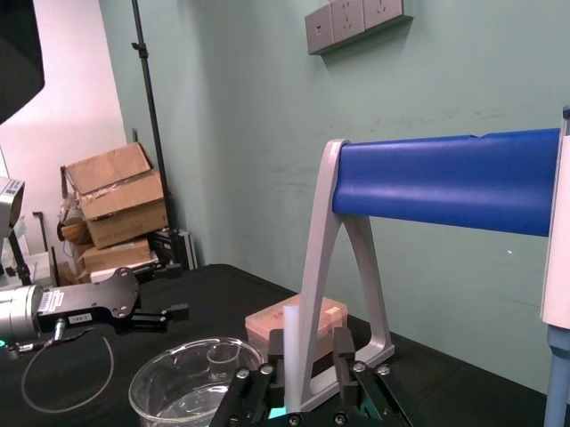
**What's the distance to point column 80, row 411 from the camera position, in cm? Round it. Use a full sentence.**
Seen from the camera, point column 80, row 411 lies at a depth of 39 centimeters.

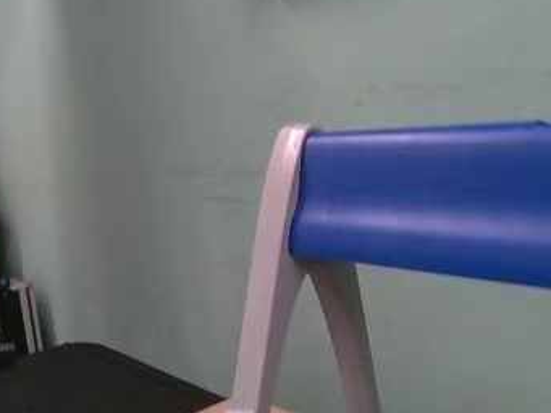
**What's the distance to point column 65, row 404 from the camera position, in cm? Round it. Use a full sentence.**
Seen from the camera, point column 65, row 404 lies at a depth of 64 centimeters.

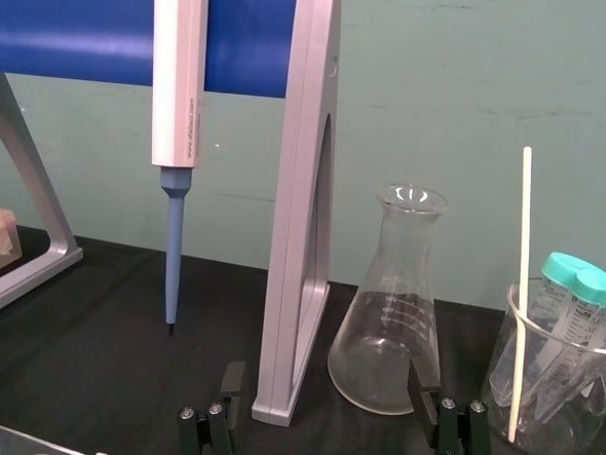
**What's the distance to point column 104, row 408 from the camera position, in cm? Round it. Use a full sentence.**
Seen from the camera, point column 104, row 408 lies at a depth of 28 centimeters.

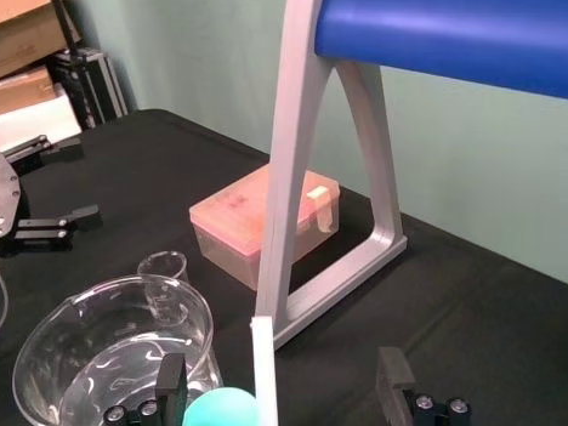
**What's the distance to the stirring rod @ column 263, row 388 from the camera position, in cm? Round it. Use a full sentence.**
Seen from the camera, the stirring rod @ column 263, row 388 lies at a depth of 16 centimeters.

